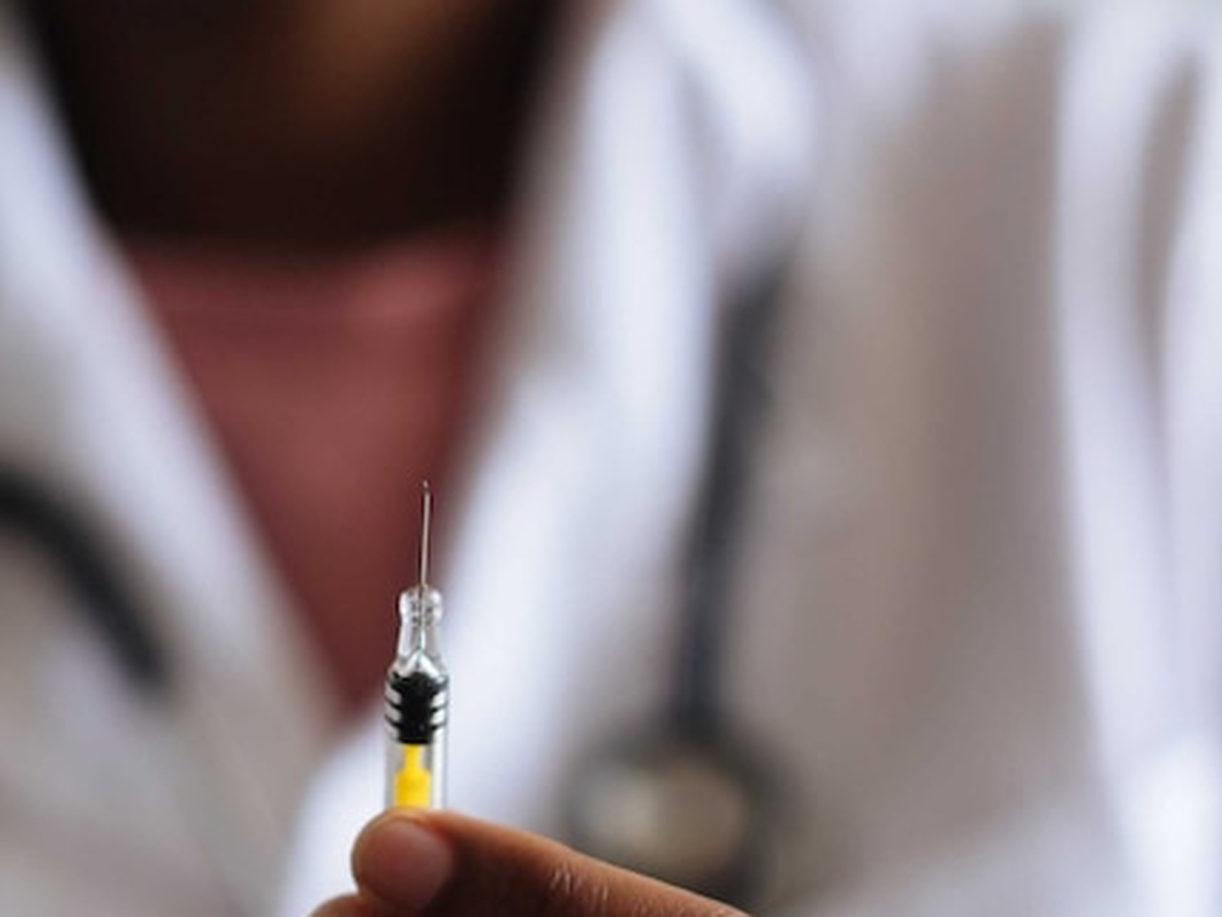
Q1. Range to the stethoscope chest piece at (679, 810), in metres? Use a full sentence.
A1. The camera is separated from the stethoscope chest piece at (679, 810) by 0.626 metres.

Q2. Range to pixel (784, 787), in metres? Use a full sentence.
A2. The camera is separated from pixel (784, 787) by 0.641 metres.

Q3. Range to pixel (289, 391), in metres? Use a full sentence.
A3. The camera is separated from pixel (289, 391) by 0.695 metres.

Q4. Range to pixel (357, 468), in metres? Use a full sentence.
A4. The camera is separated from pixel (357, 468) by 0.685 metres.

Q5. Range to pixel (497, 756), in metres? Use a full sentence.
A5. The camera is separated from pixel (497, 756) by 0.643 metres.

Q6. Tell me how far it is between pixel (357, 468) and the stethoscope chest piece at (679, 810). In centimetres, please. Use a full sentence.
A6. Pixel (357, 468) and the stethoscope chest piece at (679, 810) are 12.2 centimetres apart.

